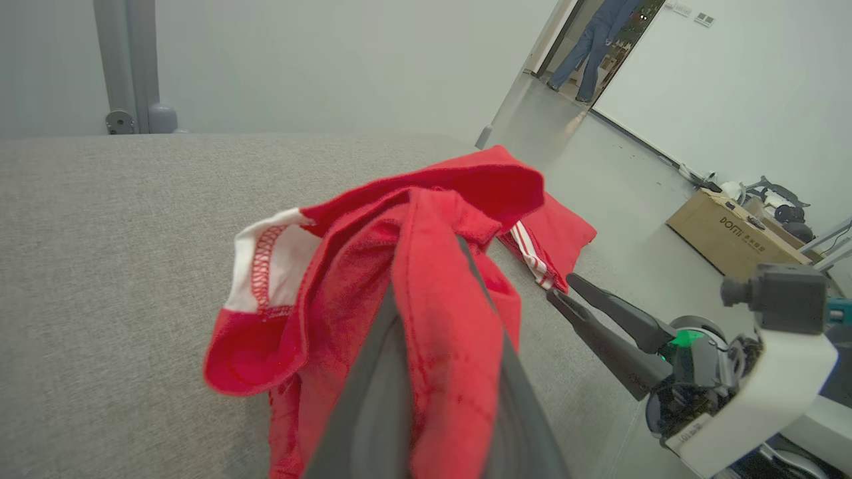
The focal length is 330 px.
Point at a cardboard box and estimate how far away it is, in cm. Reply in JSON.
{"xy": [735, 245], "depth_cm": 154.3}
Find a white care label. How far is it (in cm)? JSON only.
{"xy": [679, 440], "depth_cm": 17.1}
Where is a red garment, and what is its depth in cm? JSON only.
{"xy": [377, 235], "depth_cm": 9.4}
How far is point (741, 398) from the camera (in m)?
0.150
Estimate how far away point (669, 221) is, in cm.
184.2
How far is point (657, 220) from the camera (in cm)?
205.6
